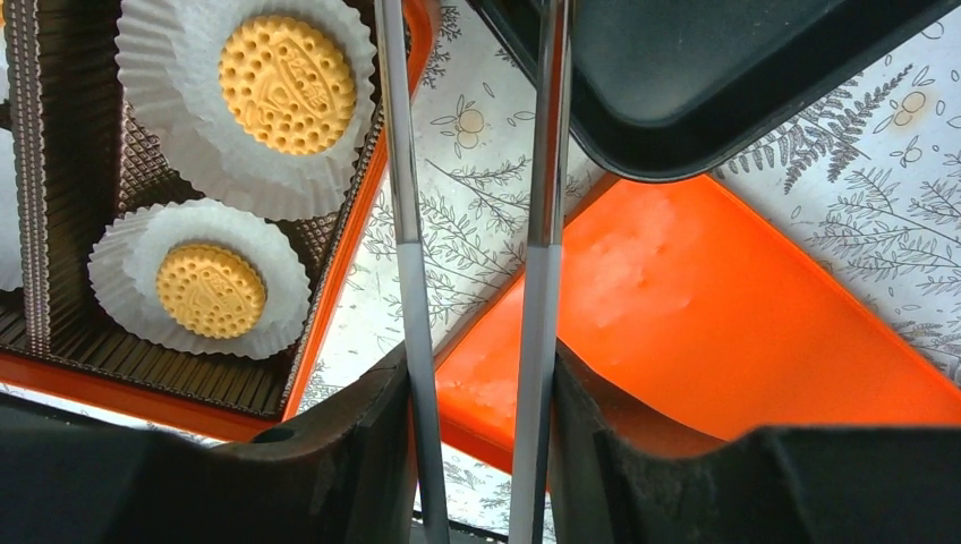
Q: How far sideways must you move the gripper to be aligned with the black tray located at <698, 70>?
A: 3.3 inches to the right
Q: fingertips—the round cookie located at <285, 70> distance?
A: 4.6 inches
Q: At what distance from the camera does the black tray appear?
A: 7.4 inches
